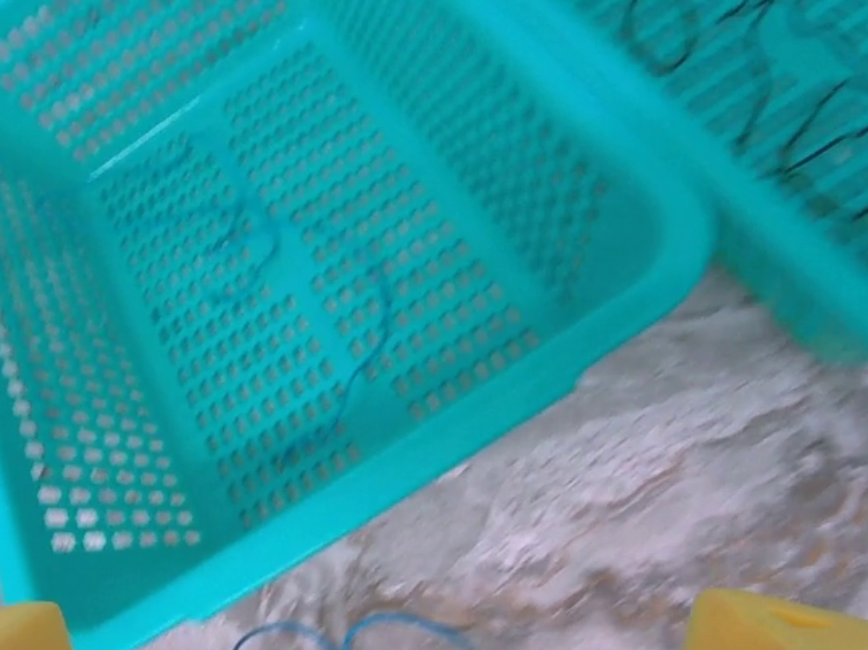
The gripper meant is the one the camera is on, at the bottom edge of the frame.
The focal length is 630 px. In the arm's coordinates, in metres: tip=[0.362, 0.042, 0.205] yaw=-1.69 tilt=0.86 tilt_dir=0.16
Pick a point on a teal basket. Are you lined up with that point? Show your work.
Teal basket: at (262, 254)
Going straight down, the gripper lands at: (515, 629)
Offset right in the picture ≈ -0.119 m
Offset up in the picture ≈ 0.199 m
Picture right, in the arm's axes = (cos(yaw), sin(yaw)) = (cos(-1.69), sin(-1.69)) = (-0.119, -0.993)
Picture up, in the arm's axes = (-sin(yaw), cos(yaw)) = (0.993, -0.119)
Move = offset right × picture right + offset up × picture up = -0.119 × (-0.119, -0.993) + 0.199 × (0.993, -0.119) = (0.212, 0.094) m
Goal = tip + move = (0.362, 0.042) + (0.212, 0.094) = (0.574, 0.136) m
Distance to move = √(0.212² + 0.094²) = 0.232 m
Lined up (within 0.02 m)? 0.232 ≥ 0.02, so no
